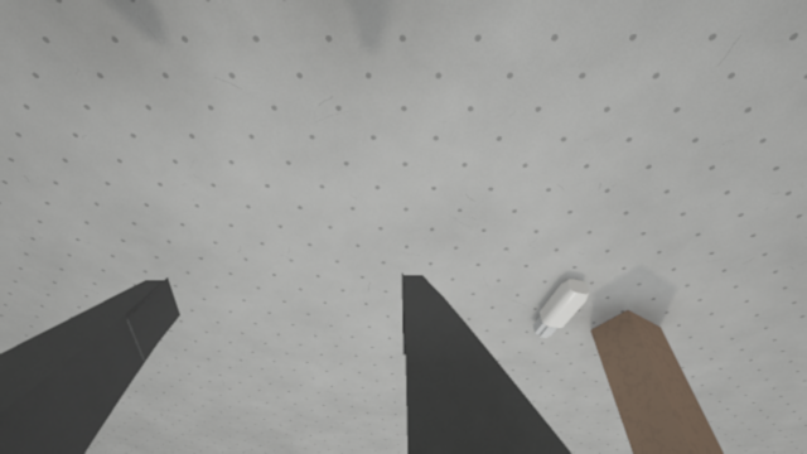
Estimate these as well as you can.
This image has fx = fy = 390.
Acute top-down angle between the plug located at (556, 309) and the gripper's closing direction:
78 degrees
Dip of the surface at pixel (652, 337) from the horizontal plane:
90 degrees
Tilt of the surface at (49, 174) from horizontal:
0 degrees
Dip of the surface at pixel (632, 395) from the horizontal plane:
90 degrees
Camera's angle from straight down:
43 degrees
